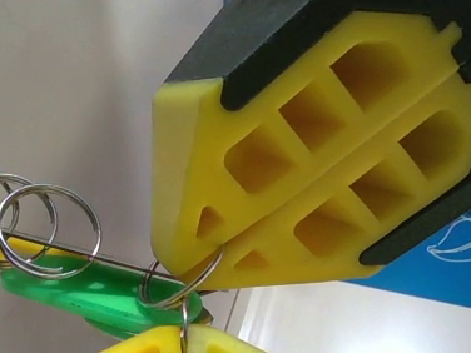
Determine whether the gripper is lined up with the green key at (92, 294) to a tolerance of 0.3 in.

No

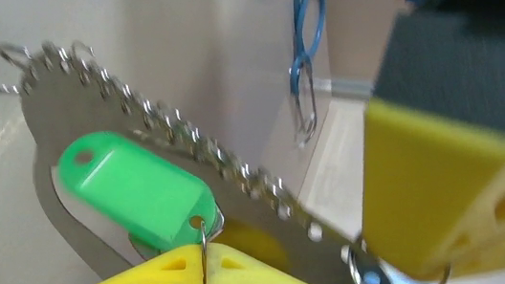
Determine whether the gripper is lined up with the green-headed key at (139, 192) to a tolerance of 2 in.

Yes

